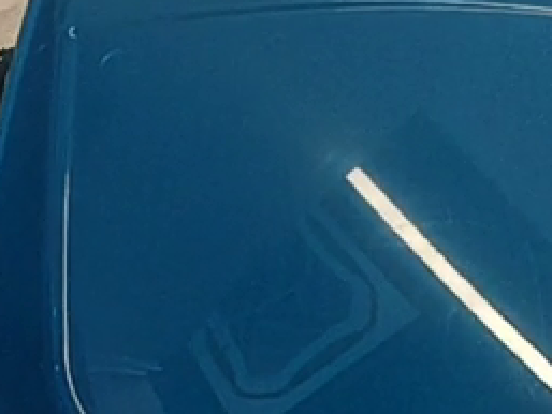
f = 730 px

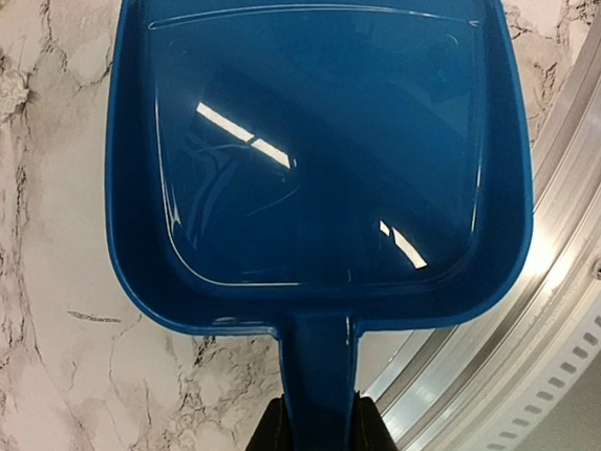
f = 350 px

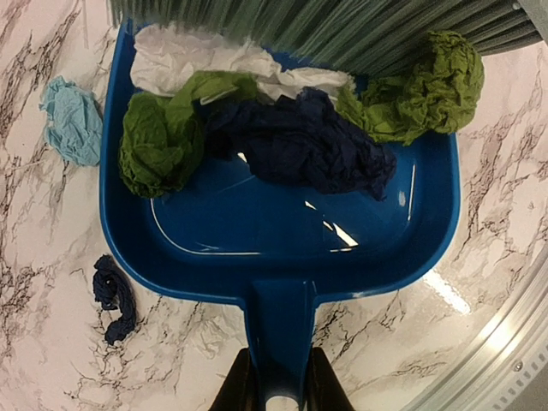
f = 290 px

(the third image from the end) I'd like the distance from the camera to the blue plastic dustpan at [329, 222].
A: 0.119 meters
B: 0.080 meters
A
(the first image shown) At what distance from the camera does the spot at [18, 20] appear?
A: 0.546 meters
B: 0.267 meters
B
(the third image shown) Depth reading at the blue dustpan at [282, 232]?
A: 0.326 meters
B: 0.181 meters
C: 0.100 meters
C
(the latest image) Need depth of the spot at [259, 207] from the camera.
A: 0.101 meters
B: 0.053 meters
A
